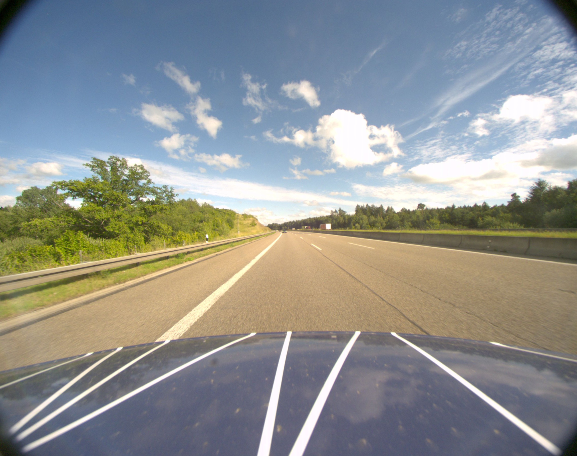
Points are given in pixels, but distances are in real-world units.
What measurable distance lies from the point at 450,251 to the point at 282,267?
10330 mm

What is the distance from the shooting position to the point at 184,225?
56.2 metres

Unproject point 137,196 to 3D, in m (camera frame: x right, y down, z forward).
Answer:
(-31.89, -7.12, 42.47)

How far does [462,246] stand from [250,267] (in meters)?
12.9

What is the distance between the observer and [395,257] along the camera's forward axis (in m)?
10.6

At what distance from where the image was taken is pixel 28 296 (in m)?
4.81

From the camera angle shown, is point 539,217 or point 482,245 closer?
point 482,245

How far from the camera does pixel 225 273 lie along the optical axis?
26.3 ft

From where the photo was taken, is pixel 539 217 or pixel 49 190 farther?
pixel 49 190

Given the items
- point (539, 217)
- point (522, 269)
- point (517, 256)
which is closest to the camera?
point (522, 269)

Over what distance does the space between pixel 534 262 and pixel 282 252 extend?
1186cm

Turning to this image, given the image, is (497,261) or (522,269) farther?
(497,261)

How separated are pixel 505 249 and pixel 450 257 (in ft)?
9.54

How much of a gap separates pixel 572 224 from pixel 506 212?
34.2 metres

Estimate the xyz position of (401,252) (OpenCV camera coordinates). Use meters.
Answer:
(6.65, 1.33, 12.06)

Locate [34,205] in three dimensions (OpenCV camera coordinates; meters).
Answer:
(-73.51, -7.06, 58.44)

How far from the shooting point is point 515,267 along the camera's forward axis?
7197 mm

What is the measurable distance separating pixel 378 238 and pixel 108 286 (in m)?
24.1

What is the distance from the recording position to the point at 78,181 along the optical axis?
28.9 m

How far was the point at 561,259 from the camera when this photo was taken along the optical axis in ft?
25.8

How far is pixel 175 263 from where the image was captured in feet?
31.6

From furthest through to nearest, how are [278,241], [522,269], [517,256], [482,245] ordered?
[278,241]
[482,245]
[517,256]
[522,269]

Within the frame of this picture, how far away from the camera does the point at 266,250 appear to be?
15633mm
